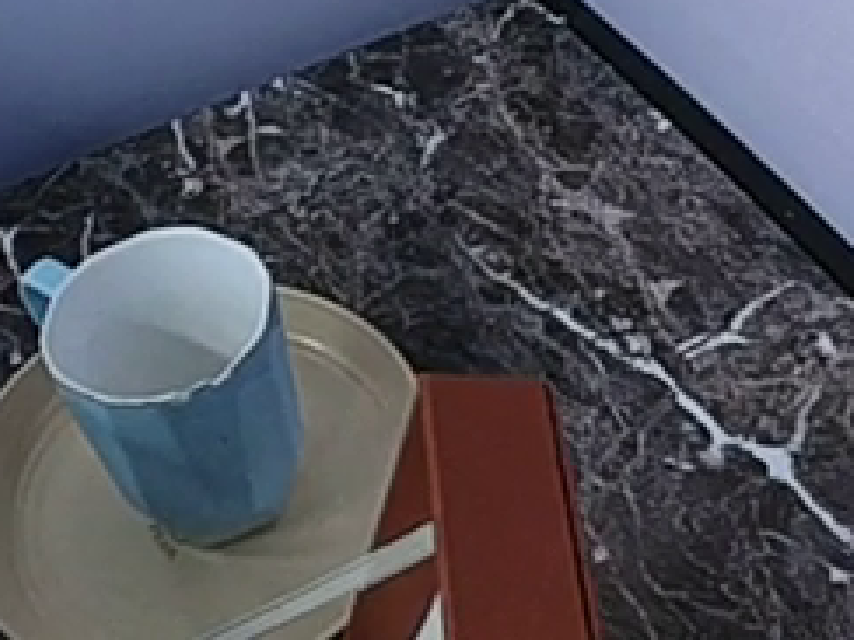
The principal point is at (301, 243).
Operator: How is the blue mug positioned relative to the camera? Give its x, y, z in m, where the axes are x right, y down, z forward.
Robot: -0.052, 0.034, 0.466
